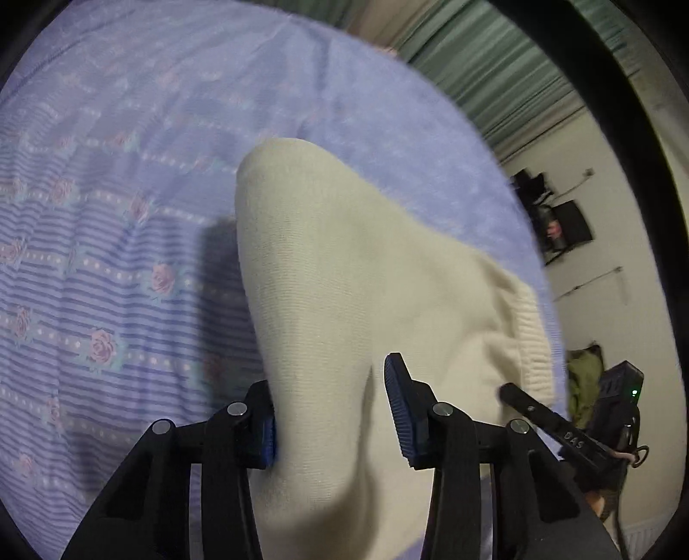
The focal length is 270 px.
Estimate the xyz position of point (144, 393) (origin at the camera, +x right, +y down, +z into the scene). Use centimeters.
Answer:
(-10.8, 5.5, 10.7)

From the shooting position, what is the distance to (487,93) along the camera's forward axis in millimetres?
1396

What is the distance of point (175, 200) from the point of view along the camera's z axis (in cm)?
15.2

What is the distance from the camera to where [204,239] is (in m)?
0.16

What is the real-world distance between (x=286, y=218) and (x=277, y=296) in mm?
34

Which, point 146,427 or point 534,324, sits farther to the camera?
point 534,324

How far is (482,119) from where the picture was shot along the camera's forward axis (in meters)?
1.64

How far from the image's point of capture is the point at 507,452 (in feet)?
0.18

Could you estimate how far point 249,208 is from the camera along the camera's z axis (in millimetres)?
110

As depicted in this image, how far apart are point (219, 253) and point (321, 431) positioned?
127 mm

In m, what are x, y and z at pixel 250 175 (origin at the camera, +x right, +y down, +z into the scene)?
(-0.044, -0.056, 0.113)

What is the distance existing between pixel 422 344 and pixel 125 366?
0.18 meters

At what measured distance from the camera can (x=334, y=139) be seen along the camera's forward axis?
264 mm

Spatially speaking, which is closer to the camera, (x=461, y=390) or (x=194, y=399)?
(x=194, y=399)

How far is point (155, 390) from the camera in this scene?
0.11 meters

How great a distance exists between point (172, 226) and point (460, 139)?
2.602ft

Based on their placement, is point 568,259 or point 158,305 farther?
point 568,259
